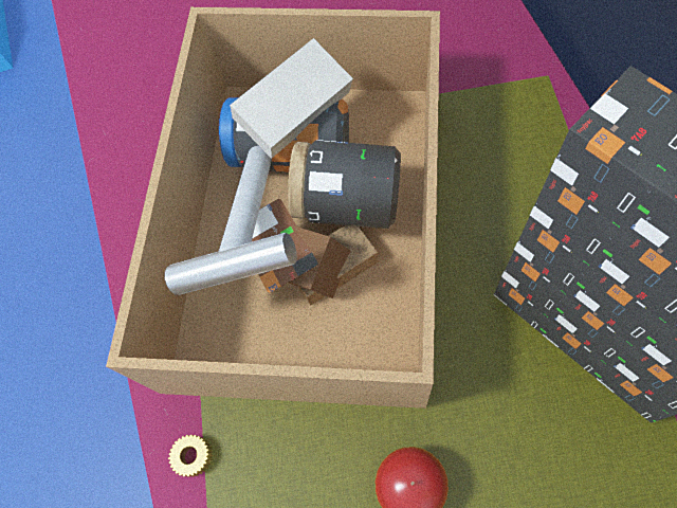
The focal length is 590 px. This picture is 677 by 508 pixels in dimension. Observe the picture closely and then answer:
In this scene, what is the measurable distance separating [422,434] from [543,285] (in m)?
0.18

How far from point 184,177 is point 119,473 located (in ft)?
3.49

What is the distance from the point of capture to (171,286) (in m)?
0.51

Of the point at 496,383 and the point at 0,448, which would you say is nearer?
the point at 496,383

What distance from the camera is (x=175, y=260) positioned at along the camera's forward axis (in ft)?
1.95

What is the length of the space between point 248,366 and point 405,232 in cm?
24.4

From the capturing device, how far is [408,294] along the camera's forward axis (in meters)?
0.61

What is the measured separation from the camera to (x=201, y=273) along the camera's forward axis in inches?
19.66

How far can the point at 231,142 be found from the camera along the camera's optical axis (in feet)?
2.05

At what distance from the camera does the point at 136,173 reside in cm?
70.1

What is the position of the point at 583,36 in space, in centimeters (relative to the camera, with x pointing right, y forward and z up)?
(37.4, 88.8, 33.2)

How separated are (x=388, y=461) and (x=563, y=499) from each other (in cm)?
16.5

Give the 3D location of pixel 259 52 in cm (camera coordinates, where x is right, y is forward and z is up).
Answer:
(-8.8, 67.3, 22.7)

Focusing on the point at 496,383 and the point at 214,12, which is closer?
the point at 496,383

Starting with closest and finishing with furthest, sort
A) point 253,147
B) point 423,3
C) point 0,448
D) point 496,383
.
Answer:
point 496,383, point 253,147, point 423,3, point 0,448

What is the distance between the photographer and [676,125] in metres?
0.33

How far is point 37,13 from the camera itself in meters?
2.03
